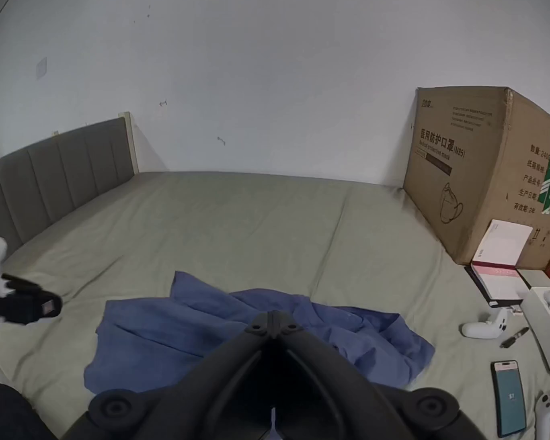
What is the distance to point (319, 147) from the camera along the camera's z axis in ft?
3.370

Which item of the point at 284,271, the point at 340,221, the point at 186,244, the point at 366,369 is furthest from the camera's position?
the point at 340,221

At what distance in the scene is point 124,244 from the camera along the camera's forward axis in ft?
1.852

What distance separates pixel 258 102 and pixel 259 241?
70.4 cm

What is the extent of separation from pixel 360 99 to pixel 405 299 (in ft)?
2.813

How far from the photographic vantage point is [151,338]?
326mm

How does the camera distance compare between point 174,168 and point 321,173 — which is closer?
point 321,173

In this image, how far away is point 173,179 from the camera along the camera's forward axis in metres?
1.061

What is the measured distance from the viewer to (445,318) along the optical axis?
0.361 meters

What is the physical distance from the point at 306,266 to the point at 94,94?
1618mm

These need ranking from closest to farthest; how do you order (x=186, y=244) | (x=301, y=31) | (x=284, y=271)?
(x=284, y=271)
(x=186, y=244)
(x=301, y=31)

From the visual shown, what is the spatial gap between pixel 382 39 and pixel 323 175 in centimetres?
72.3

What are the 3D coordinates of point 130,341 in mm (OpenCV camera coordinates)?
(-252, 214, 310)

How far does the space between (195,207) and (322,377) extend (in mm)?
780

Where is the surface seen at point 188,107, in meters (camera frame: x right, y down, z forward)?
(-0.437, -0.573, 1.020)

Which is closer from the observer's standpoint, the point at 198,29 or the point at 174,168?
the point at 198,29

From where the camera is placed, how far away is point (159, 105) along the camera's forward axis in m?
1.028

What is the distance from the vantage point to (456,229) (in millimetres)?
545

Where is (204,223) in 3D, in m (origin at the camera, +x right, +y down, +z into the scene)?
(-0.218, 0.010, 0.679)

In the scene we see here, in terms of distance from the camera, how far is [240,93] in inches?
37.75

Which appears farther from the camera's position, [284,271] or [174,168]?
[174,168]

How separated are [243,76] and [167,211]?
2.286ft

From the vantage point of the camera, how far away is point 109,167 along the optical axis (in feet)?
3.211
